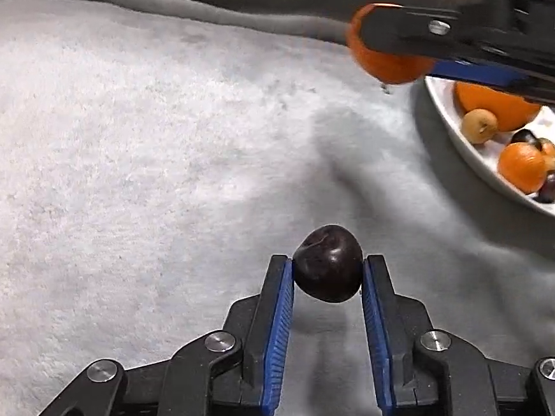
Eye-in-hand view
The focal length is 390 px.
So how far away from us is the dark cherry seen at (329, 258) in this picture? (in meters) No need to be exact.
0.11 meters
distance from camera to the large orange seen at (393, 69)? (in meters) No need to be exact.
0.16 meters
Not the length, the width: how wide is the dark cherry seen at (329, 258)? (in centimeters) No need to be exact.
2 centimeters
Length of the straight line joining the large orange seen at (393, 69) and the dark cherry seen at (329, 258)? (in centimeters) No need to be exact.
9 centimeters
